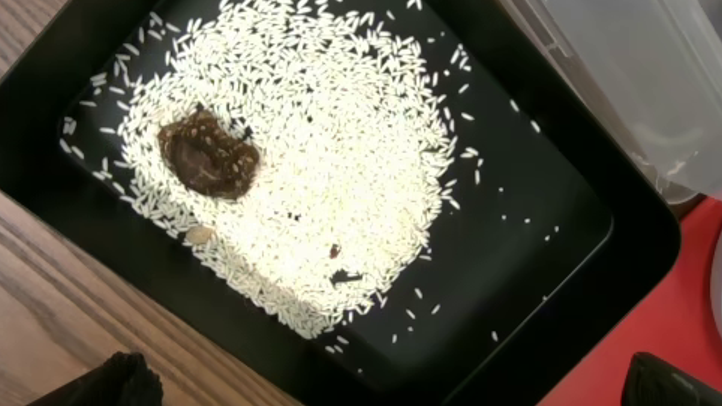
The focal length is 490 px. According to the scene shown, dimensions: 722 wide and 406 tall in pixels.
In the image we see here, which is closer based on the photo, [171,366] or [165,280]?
[165,280]

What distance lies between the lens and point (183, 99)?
0.744ft

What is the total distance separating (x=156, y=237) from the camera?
0.238m

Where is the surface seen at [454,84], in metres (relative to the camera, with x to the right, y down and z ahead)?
(0.046, -0.058, 0.238)

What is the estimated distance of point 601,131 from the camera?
21.1cm

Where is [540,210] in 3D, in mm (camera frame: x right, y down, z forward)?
(97, 4, 258)

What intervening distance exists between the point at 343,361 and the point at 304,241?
0.241 ft

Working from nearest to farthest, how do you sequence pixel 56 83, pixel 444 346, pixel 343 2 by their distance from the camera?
1. pixel 56 83
2. pixel 343 2
3. pixel 444 346

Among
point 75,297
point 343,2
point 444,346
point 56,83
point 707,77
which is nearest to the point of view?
point 707,77

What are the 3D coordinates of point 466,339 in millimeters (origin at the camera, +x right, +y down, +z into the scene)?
(60, 77, 272)

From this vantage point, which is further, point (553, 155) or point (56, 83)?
point (553, 155)

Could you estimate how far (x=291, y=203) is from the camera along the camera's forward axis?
24.1cm

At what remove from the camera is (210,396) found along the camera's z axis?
10.53 inches

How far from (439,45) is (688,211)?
0.175 m

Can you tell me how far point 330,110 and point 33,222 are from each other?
0.149 m

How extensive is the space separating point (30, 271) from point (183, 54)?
0.129 metres

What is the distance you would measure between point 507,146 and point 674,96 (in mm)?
81

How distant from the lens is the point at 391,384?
0.275 metres

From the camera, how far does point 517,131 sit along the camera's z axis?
9.70 inches

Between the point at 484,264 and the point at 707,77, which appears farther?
the point at 484,264

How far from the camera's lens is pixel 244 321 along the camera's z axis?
245 millimetres

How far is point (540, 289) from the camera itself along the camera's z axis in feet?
0.883

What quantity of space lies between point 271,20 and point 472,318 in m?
0.185
